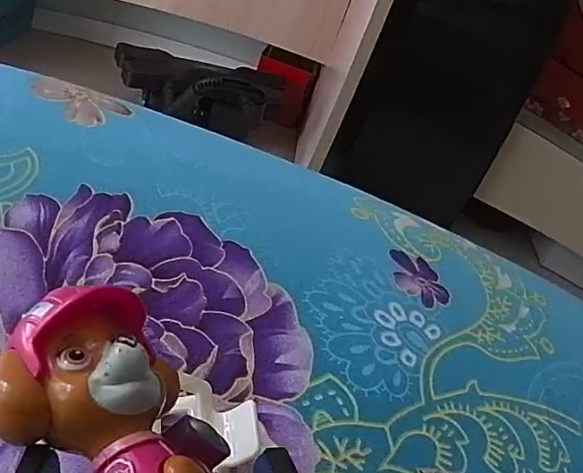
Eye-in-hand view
* **depth reading for the surface at (269, 207):** 349 mm
* **sensor-to-pink cap at (79, 304) distance:** 109 mm
* **lens-to-surface at (404, 301) distance:** 326 mm
* **closer: the surface at (559, 439) or the surface at (354, 441):** The surface at (354, 441)
* **farther from lens, the surface at (571, 122) or the surface at (434, 18):** The surface at (571, 122)
* **distance camera to the surface at (8, 4):** 1303 mm
* **d(the surface at (8, 4), the pink cap at (79, 304)):** 1550 mm
